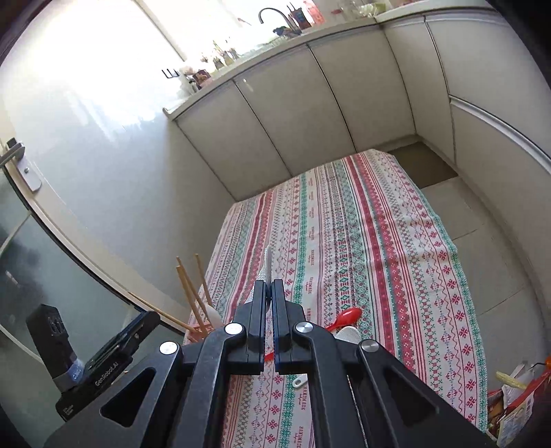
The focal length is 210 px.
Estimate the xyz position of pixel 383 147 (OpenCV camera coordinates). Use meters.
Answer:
(0.647, -0.480, 1.000)

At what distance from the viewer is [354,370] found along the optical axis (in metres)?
0.062

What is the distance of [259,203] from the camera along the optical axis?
27.88 inches

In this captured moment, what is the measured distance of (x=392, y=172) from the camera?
477 mm

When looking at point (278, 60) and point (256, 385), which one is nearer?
point (256, 385)

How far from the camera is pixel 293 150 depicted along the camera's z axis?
108.0 cm

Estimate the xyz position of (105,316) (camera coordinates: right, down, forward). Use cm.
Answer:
(-39.6, 20.2, 36.7)

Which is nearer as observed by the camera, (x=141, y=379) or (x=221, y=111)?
(x=141, y=379)

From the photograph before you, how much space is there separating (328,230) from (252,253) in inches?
8.15

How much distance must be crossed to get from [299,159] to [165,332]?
1.034m

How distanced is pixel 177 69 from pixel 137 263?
55.01 inches

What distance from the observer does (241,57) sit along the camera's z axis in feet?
3.714

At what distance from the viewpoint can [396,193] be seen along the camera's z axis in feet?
1.412

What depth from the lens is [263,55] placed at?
2.360ft

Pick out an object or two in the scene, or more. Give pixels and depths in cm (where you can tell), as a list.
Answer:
- white rice paddle [348,336]
- red spoon [346,317]: 31.0 cm

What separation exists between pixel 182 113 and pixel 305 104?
654 millimetres

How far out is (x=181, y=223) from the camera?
2.860 feet

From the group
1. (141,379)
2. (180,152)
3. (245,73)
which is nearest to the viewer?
(141,379)
